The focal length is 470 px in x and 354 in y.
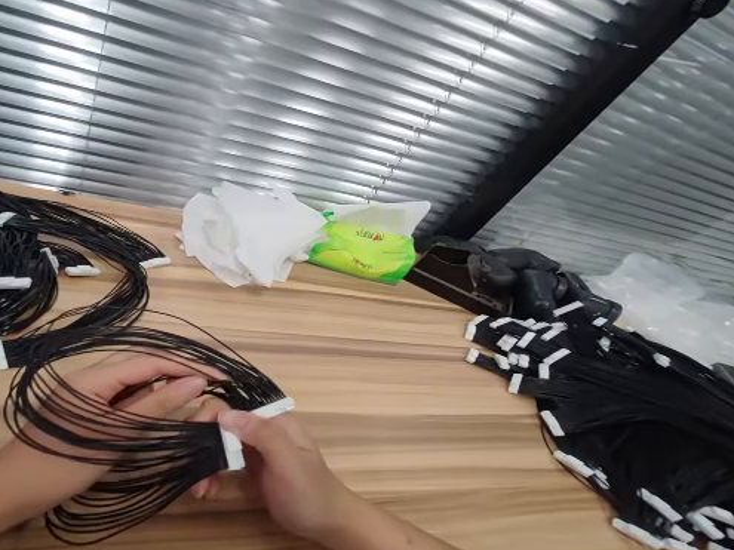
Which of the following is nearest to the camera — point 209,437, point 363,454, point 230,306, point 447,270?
point 209,437

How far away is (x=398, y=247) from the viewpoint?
1.997 feet

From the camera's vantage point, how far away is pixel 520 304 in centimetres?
68.2

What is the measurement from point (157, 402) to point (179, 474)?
48 millimetres

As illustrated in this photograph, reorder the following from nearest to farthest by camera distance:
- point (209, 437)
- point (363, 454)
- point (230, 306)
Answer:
point (209, 437) < point (363, 454) < point (230, 306)

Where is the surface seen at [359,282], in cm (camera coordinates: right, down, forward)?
(-1.2, 1.3, 59.6)

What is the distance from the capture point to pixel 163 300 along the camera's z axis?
1.290ft

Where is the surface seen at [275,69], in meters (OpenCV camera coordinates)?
(-1.132, -3.333, 5.724)

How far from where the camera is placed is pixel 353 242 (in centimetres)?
58.9

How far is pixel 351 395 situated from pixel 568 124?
52.4 centimetres

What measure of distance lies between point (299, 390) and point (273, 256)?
185 mm

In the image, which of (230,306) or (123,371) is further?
(230,306)

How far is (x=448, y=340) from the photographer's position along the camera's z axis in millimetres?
563

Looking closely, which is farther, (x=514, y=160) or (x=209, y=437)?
(x=514, y=160)

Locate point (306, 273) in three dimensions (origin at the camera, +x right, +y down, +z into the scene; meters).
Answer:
(-0.073, -0.002, 0.553)

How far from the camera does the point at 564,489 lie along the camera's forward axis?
427 millimetres

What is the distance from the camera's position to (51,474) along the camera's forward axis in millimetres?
194

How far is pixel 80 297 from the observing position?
0.352 metres

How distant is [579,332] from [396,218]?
271 mm

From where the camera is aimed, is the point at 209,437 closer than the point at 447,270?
Yes

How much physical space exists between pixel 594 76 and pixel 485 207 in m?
0.235

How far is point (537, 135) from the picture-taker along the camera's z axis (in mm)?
678

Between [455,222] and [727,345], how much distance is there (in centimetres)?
51.2
